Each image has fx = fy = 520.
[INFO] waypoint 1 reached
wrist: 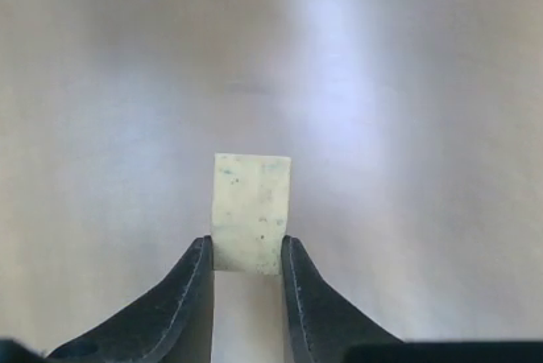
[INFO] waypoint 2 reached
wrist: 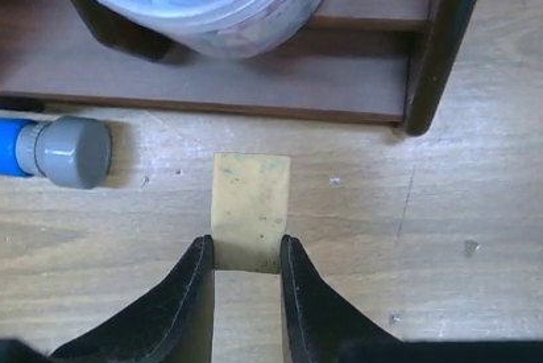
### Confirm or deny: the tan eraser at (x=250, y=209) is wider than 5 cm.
No

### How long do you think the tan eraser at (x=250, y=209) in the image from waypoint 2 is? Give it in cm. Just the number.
3.3

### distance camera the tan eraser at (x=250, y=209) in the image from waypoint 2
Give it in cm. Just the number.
14.8

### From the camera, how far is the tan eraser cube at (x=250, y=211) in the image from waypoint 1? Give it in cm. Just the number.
14.9

